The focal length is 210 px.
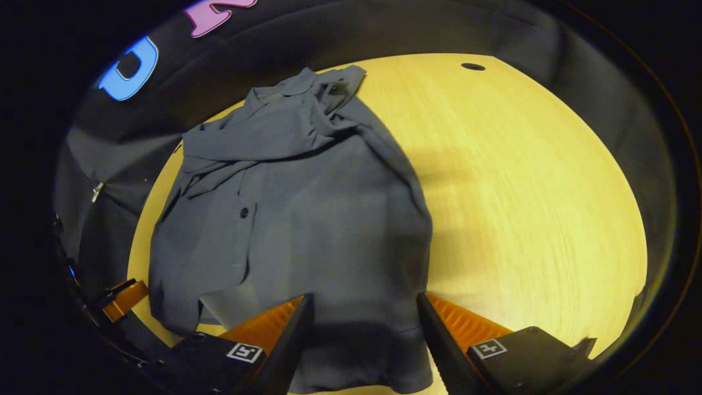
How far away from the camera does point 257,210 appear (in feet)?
0.77

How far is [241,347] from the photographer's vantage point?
0.06 metres

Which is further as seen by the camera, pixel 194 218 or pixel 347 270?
pixel 194 218

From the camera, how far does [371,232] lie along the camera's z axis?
0.18 m

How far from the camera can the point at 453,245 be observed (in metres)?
0.15

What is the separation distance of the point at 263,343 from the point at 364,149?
223 millimetres

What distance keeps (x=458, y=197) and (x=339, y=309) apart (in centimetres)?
15.2

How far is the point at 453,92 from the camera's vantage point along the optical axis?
0.867 feet

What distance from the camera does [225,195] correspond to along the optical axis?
26.9 cm

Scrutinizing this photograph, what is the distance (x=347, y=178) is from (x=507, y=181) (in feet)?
0.55

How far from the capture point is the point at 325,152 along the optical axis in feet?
0.81

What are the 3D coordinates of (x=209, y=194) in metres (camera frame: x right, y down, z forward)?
(-0.232, -0.010, 0.285)

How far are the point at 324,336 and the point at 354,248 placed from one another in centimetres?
9.0

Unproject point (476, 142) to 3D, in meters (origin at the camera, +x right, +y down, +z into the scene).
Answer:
(0.143, -0.075, 0.200)

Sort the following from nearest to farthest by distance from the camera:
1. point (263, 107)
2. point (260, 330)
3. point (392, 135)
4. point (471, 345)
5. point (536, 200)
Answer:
point (471, 345)
point (260, 330)
point (536, 200)
point (392, 135)
point (263, 107)

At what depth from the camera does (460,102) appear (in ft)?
0.81

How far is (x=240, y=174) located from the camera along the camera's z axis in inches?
11.10

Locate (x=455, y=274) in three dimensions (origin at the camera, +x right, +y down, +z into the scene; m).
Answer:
(0.083, 0.068, 0.140)

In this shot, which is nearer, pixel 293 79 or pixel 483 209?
pixel 483 209

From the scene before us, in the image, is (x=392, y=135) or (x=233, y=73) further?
(x=233, y=73)

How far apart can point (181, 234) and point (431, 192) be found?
1.230 feet

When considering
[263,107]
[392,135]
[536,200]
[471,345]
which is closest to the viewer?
[471,345]

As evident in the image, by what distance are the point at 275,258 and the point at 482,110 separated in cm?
33.7
